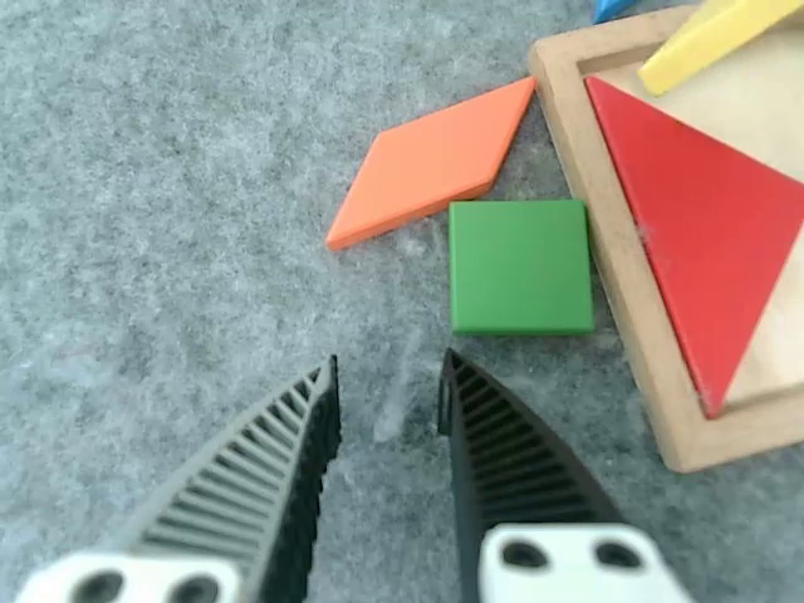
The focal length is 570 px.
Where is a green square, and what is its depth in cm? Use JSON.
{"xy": [521, 266], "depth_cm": 14.5}
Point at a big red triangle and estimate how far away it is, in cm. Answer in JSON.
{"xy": [704, 226], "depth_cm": 14.8}
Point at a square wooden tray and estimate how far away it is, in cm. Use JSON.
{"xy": [618, 251], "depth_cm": 14.7}
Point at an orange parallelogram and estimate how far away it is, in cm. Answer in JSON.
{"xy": [434, 162], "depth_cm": 15.6}
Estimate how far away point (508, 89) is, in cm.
16.2
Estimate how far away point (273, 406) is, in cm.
11.2
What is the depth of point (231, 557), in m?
0.078
